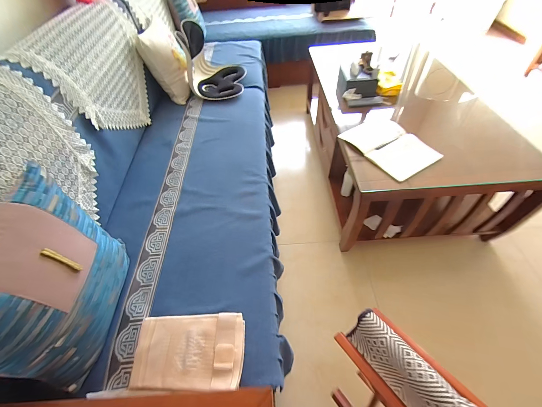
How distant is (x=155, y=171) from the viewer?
1108 millimetres

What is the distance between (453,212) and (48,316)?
4.566ft

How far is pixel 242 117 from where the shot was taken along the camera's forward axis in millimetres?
1368

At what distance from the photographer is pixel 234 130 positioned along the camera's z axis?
4.196 feet

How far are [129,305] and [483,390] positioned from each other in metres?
1.78

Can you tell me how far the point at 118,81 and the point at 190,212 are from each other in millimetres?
734

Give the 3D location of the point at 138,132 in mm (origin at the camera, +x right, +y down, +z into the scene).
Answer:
(-663, -352, 1247)

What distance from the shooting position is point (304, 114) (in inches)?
87.73

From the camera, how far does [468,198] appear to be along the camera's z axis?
1015 mm

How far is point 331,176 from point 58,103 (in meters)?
1.20

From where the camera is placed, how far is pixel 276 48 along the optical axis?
7.140 feet

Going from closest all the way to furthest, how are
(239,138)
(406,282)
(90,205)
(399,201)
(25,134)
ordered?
(25,134) → (90,205) → (399,201) → (239,138) → (406,282)

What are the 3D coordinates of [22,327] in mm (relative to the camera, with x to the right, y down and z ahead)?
(-480, 240, 483)

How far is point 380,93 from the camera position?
133.0cm

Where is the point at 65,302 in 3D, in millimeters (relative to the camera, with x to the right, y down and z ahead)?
(-467, 225, 567)

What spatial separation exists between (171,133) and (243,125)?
0.37 meters

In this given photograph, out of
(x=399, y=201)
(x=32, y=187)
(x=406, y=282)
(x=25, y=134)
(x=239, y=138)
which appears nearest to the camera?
(x=32, y=187)

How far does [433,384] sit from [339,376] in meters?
0.62

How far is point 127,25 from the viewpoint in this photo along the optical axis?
125.1 centimetres

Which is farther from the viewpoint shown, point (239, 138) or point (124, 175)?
point (239, 138)

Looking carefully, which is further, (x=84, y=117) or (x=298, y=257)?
(x=298, y=257)

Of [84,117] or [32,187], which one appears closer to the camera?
[32,187]

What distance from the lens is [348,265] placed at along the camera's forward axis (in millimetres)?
1286
